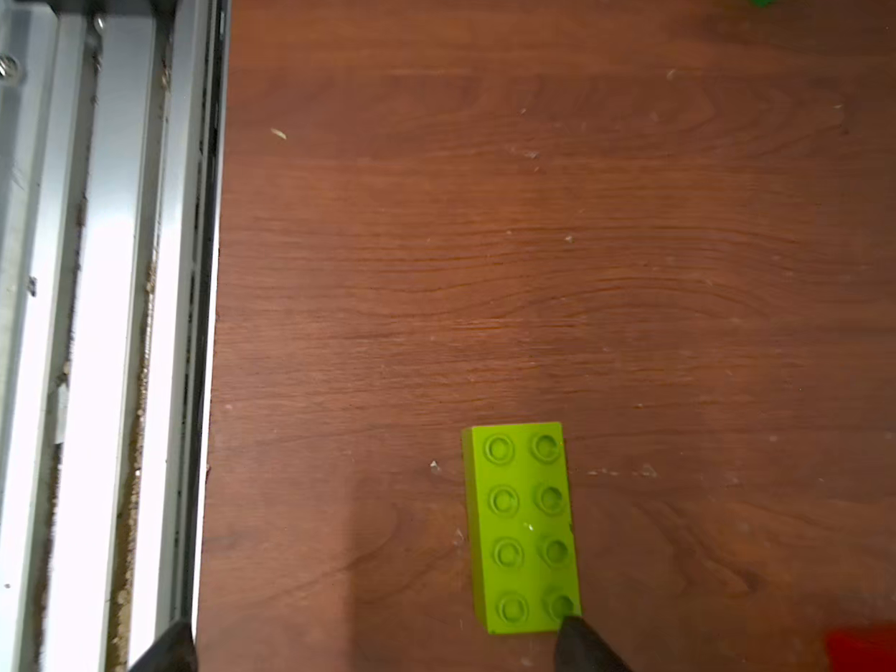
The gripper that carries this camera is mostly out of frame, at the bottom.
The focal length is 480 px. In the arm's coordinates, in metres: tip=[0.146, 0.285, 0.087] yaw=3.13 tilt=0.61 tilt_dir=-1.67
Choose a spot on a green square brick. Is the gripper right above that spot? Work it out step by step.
Green square brick: pixel (514, 457)
Spot straight below the gripper: (369, 556)
Gap right in the image: about 0.049 m
Gap up in the image: about 0.034 m
Image right, in the arm's axes = (cos(yaw), sin(yaw)) = (cos(3.13), sin(3.13)) = (-1.000, 0.012)
Image up, in the arm's axes = (-sin(yaw), cos(yaw)) = (-0.012, -1.000)
Move = gap right * image right + gap up * image up = 0.049 * (-1.000, 0.012) + 0.034 * (-0.012, -1.000) = (-0.049, -0.033) m
New position = tip + move = (0.146, 0.285) + (-0.049, -0.033) = (0.097, 0.252) m
Length of the move = sqrt((-0.049)^2 + (-0.033)^2) = 0.059 m
Lined up (within 0.02 m)? 0.059 >= 0.02, so no
